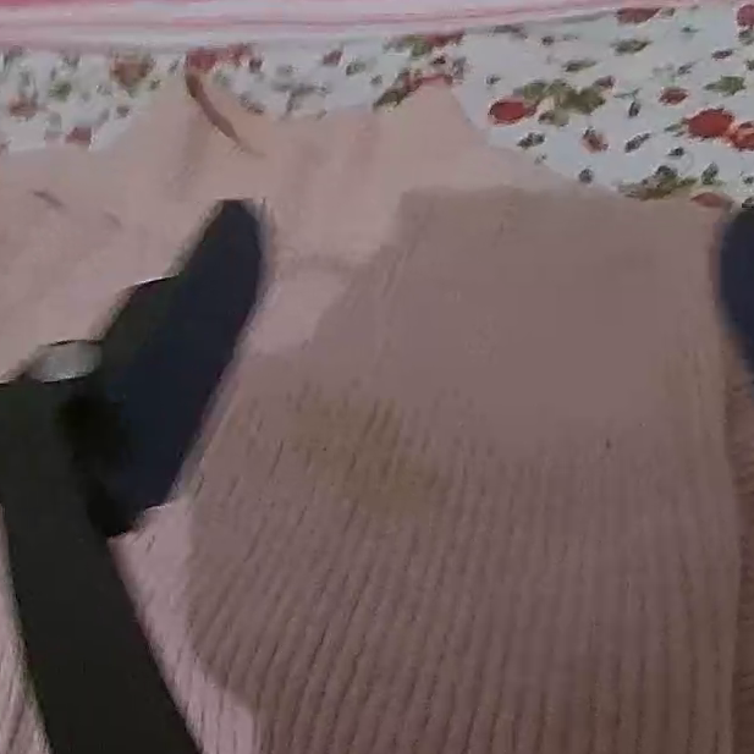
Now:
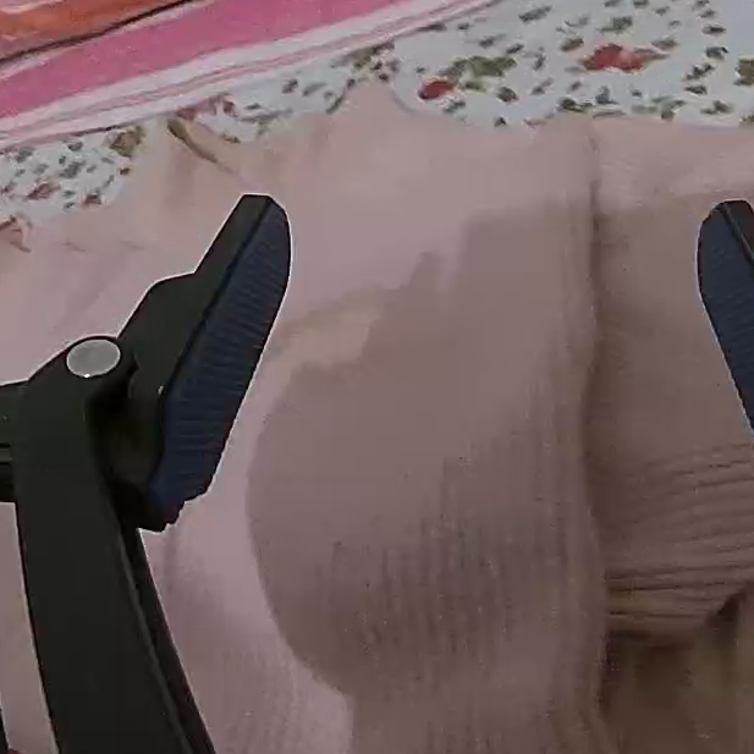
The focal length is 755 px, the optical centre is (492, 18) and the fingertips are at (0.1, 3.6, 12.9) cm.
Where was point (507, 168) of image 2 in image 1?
[601, 247]
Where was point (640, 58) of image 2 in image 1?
out of view
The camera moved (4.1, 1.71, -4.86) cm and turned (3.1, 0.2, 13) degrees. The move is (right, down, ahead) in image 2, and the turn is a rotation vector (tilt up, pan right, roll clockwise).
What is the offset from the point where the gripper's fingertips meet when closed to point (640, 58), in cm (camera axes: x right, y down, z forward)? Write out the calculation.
Match in image 1: out of view, so can't triangulate
Estimated depth ≈ 30.3 cm
Right of the camera = (x - centre x) × depth / focal length = (640 - 492) × 30.3 / 755 = 5.9 cm
Down from the camera = (y - centre y) × depth / focal length = (58 - 18) × 30.3 / 755 = 1.6 cm
From the fingertips = (right, down, depth) - fingertips = (5.9, 1.6, 30.3) - (0.1, 3.6, 12.9) = (5.8, -2.0, 17.4) cm
Would the fingertips close on that exact spot? no
